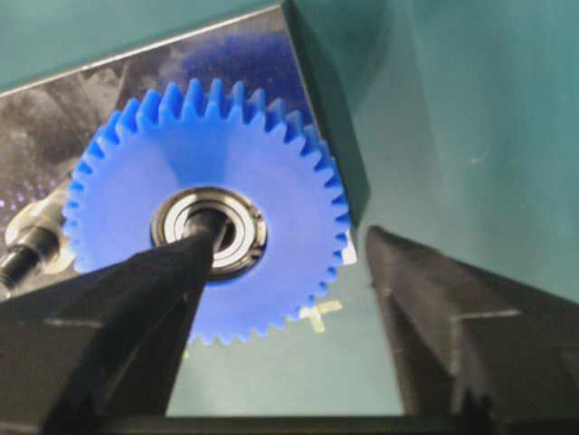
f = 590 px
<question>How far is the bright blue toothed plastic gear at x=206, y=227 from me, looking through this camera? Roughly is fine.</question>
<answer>Approximately 17 cm</answer>
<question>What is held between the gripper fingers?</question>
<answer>Nothing visible</answer>
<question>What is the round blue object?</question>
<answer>A toothed gear</answer>
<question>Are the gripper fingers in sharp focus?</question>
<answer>No, they are blurry</answer>
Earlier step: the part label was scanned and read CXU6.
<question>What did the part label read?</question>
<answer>The part label read CXU6.</answer>
